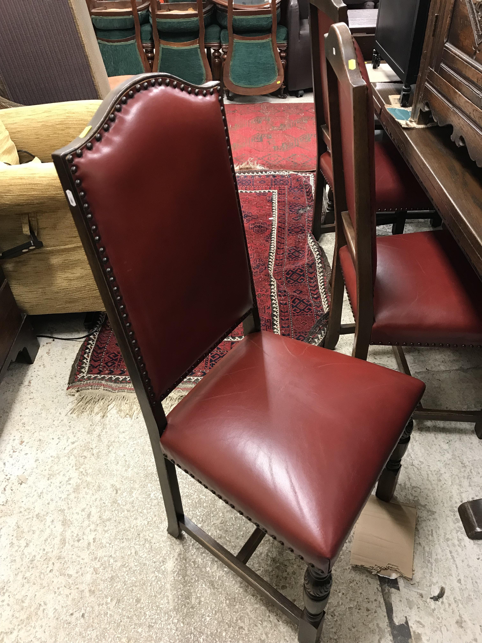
measured depth of the spot at (182, 121):
0.995 metres
measured depth of the red leather chair back at (163, 222):
1.014 metres
measured depth of the electrical cable on floor at (72, 337):
1.986 metres
measured depth of the red leather seat cushion at (292, 436):
1.090 metres
measured depth of the torn cardboard piece at (385, 538):
1.367 metres
measured depth of the spot at (154, 86):
0.953 metres
farther one between the spot at (210, 286) and the spot at (324, 237):
the spot at (324, 237)
the red leather chair back at (163, 222) → the spot at (210, 286) length:
0.191 metres
